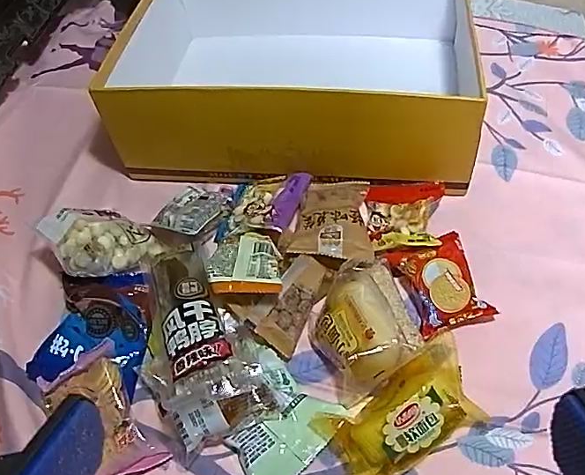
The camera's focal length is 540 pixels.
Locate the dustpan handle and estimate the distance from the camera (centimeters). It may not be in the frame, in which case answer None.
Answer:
None
Work out how far the yellow packet at [410, 427] is from the spot at [246, 321]. It may not be in the frame, in which case answer None.
Answer:
14.4 cm.
Where in the image can you see a pink cloth? It may not be in the frame, in which case answer None.
Answer:
[546, 229]
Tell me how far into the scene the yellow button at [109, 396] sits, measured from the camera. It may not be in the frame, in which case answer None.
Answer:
None
What's the depth of the empty yellow box at [299, 124] in this frame? It may not be in the frame, in which case answer None.
Answer:
42.2 cm.
Estimate depth: the spot at [457, 434].
Answer:
36.1 cm.
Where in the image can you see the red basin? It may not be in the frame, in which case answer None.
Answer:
None
